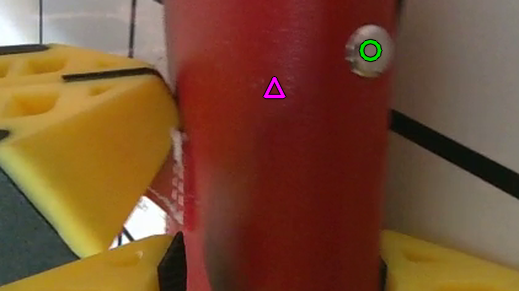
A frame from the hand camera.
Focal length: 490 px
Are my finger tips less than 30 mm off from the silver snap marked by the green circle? No
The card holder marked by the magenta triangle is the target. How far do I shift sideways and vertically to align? 0 mm right, 39 mm up
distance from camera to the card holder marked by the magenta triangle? 73 mm
